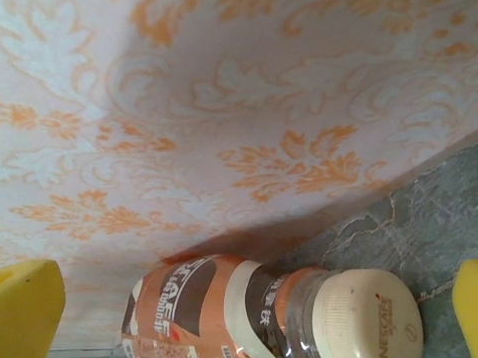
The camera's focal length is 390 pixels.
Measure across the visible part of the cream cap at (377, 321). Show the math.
Actual span ≈ 3.4 cm
Edges: (312, 321), (421, 321)
Span in the image = 421 - 312 = 109 px
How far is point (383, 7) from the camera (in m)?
0.081
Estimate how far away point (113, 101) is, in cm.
10.3
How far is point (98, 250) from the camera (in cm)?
20.8
